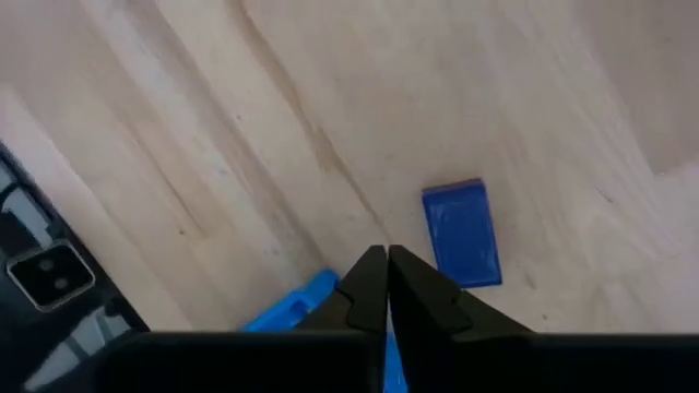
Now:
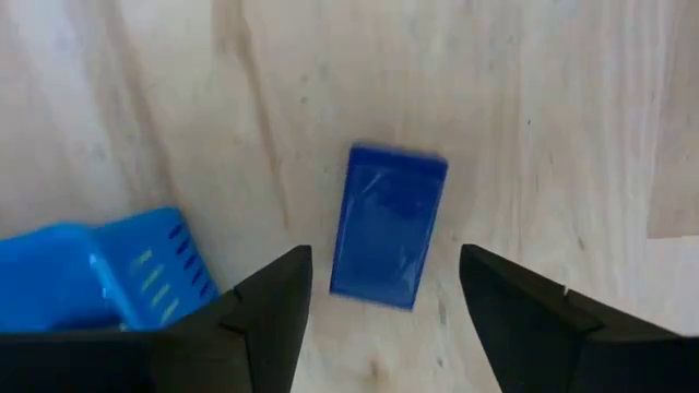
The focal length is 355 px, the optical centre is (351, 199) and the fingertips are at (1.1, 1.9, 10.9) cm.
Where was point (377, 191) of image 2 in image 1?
[447, 216]
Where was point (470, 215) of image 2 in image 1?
[516, 206]
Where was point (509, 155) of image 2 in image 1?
[524, 159]
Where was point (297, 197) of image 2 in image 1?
[399, 237]
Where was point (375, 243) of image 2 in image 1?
[460, 248]
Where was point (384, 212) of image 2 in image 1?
[457, 227]
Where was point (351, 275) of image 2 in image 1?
[452, 274]
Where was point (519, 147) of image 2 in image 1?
[528, 152]
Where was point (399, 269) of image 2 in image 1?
[482, 260]
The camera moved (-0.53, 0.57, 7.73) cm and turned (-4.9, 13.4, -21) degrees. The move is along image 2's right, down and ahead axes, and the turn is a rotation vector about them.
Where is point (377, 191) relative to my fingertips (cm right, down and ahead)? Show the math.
Match in image 1: (447, 216)
Lens distortion: small
Corrected for the turn = (447, 216) rotated by (4.9, -13.4, 21) degrees = (357, 203)
Parallax in x = 357 − 377 = -20 px
Pixels from centre = 357 − 351 = 6 px
Depth = (focal length × move right − pixels from centre × move ahead) ÷ parallax = (355 × (-0.53) − 6 × 7.73) ÷ (-20) = (-188.15 − 46.38) ÷ (-20) = -234.53 ÷ (-20) = 11.7 cm
Right of the camera = (x − centre x) × depth ÷ focal length = (377 − 351) × 11.7 ÷ 355 = 0.9 cm
Down from the camera = (y − centre y) × depth ÷ focal length = (191 − 199) × 11.7 ÷ 355 = -0.3 cm
From the fingertips = (right, down, depth) − fingertips = (0.9, -0.3, 11.7) − (1.1, 1.9, 10.9) = (-0.2, -2.2, 0.8) cm
Is that point where the fingertips would close? maybe
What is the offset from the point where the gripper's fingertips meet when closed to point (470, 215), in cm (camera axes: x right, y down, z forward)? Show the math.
Match in image 1: (516, 206)
Lens distortion: small
Corrected for the turn = (516, 206) rotated by (4.9, -13.4, 21) degrees = (418, 217)
Parallax in x = 418 − 470 = -52 px
Pixels from centre = 418 − 351 = 67 px
Depth = (focal length × move right − pixels from centre × move ahead) ÷ parallax = (355 × (-0.53) − 67 × 7.73) ÷ (-52) = (-188.15 − 517.91) ÷ (-52) = -706.06 ÷ (-52) = 13.6 cm
Right of the camera = (x − centre x) × depth ÷ focal length = (470 − 351) × 13.6 ÷ 355 = 4.6 cm
Down from the camera = (y − centre y) × depth ÷ focal length = (215 − 199) × 13.6 ÷ 355 = 0.6 cm
From the fingertips = (right, down, depth) − fingertips = (4.6, 0.6, 13.6) − (1.1, 1.9, 10.9) = (3.5, -1.3, 2.7) cm
Is that point where the fingertips would close? no
